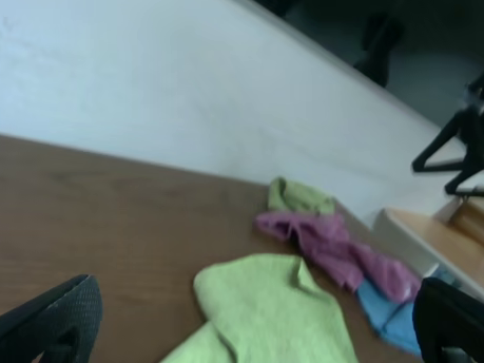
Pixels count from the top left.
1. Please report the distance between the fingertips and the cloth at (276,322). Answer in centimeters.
42.3
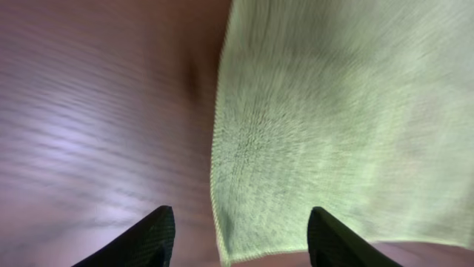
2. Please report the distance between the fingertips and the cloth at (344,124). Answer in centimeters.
12.7
